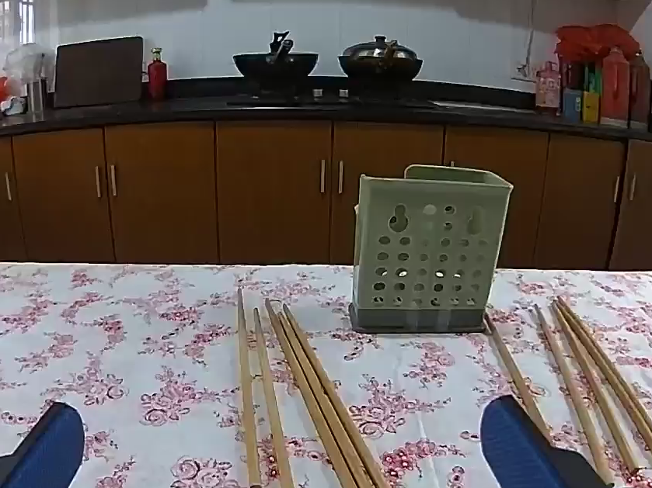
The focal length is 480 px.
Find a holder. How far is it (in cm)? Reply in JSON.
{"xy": [428, 260], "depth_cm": 40.7}
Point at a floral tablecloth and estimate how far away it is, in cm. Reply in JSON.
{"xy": [130, 367], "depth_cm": 37.5}
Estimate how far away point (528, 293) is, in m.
0.51
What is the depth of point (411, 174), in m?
0.44
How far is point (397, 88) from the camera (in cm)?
170.0
